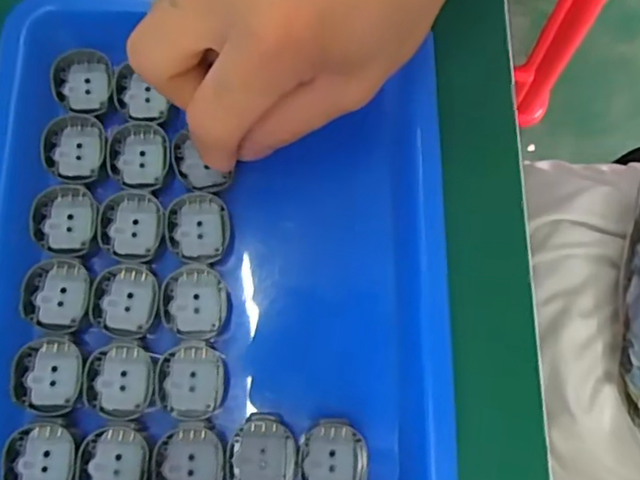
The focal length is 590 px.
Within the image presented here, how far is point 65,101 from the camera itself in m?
0.249

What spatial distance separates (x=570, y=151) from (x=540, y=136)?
0.195 ft

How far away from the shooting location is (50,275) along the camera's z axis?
231 mm

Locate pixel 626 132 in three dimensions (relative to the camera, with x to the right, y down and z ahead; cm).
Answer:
(52.5, -18.3, 100.7)

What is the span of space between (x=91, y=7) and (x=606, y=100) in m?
0.976

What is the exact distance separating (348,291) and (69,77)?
151 mm

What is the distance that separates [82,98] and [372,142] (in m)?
0.125

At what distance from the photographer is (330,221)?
9.99 inches

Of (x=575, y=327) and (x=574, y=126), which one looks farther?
(x=574, y=126)

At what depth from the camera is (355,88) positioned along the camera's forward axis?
20.8cm

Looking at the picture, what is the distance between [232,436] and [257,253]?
0.075 meters

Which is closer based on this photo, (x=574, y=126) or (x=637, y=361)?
(x=637, y=361)

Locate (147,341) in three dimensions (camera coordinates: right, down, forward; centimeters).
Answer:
(-6.7, 3.9, 22.7)

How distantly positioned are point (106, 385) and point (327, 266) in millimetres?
99

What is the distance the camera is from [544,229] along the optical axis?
0.369m

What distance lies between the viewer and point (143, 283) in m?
0.232

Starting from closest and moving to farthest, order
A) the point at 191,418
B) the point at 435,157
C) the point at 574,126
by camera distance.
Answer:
1. the point at 191,418
2. the point at 435,157
3. the point at 574,126

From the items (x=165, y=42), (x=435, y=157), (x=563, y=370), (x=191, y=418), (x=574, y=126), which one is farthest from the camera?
(x=574, y=126)

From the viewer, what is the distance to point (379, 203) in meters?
0.252

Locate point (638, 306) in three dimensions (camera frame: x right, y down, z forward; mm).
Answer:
(152, 32, 280)

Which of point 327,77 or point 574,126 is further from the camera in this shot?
point 574,126

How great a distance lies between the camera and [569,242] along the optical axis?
35.8cm

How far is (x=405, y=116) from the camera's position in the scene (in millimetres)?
242
